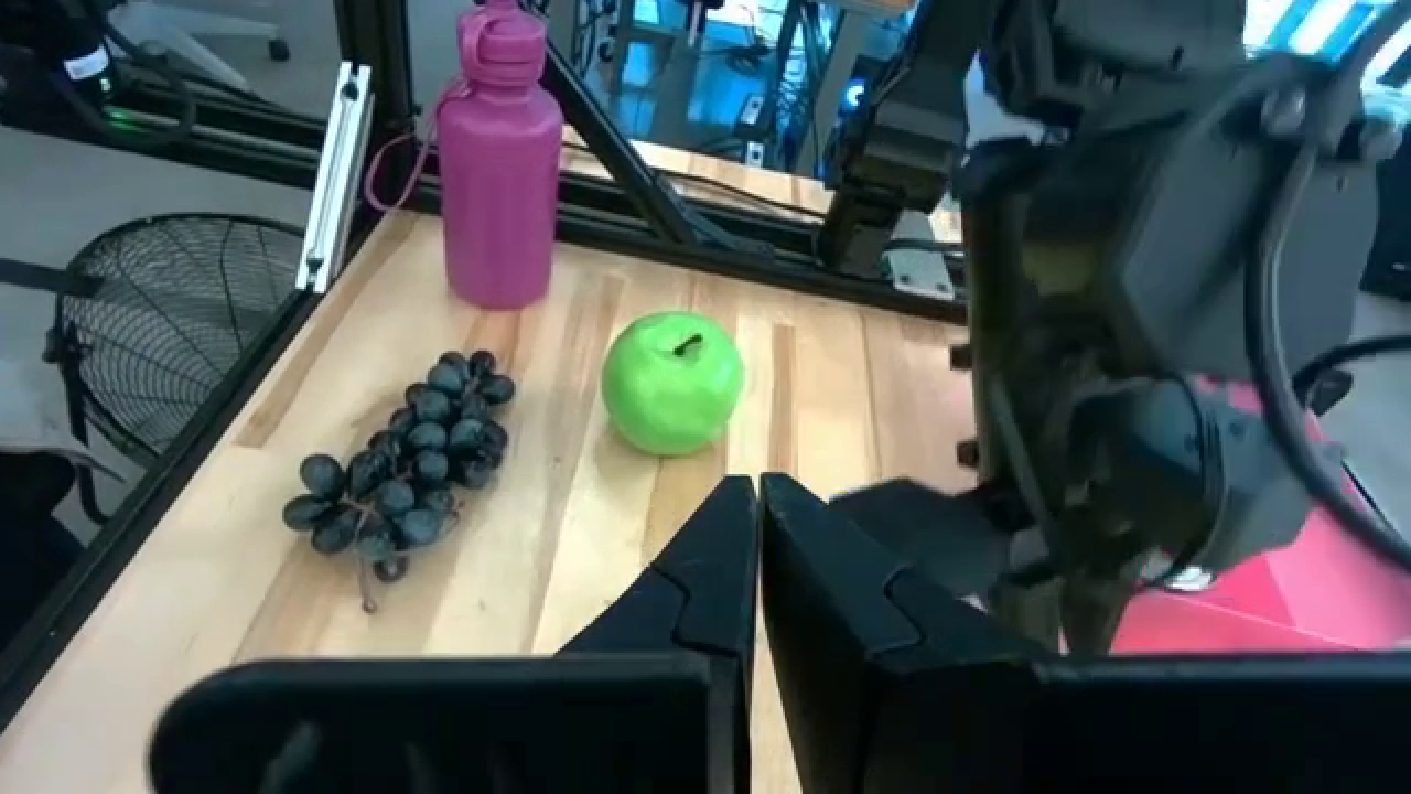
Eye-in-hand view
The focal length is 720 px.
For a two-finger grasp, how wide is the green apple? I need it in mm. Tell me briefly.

To fit around the green apple, the fingers should spread 77 mm.

